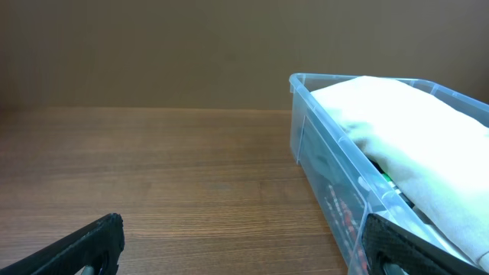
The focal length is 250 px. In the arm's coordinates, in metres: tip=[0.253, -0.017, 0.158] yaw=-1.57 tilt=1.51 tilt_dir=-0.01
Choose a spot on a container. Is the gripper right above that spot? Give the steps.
Container: at (354, 192)
Spot straight below the gripper: below the picture
Gap right in the picture: about 0.106 m
Gap up in the picture: about 0.107 m
Picture right, in the arm's axes = (cos(yaw), sin(yaw)) = (cos(-1.57), sin(-1.57)) = (0.001, -1.000)
Picture up, in the arm's axes = (-sin(yaw), cos(yaw)) = (1.000, 0.001)
Move = gap right * picture right + gap up * picture up = 0.106 * (0.001, -1.000) + 0.107 * (1.000, 0.001) = (0.107, -0.106) m
Target = tip + move = (0.253, -0.017) + (0.107, -0.106) = (0.360, -0.123) m
Length of the move = sqrt(0.107^2 + (-0.106)^2) = 0.151 m
Lined up (within 0.02 m)? 0.151 >= 0.02, so no
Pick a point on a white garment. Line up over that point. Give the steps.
White garment: at (425, 141)
Spot straight below the gripper: below the picture
Gap right in the picture: about 0.196 m
Gap up in the picture: about 0.159 m
Picture right, in the arm's axes = (cos(yaw), sin(yaw)) = (cos(-1.57), sin(-1.57)) = (0.001, -1.000)
Picture up, in the arm's axes = (-sin(yaw), cos(yaw)) = (1.000, 0.001)
Move = gap right * picture right + gap up * picture up = 0.196 * (0.001, -1.000) + 0.159 * (1.000, 0.001) = (0.159, -0.196) m
Target = tip + move = (0.253, -0.017) + (0.159, -0.196) = (0.412, -0.213) m
Length of the move = sqrt(0.159^2 + (-0.196)^2) = 0.252 m
Lined up before moving (within 0.02 m)? 0.252 >= 0.02, so no
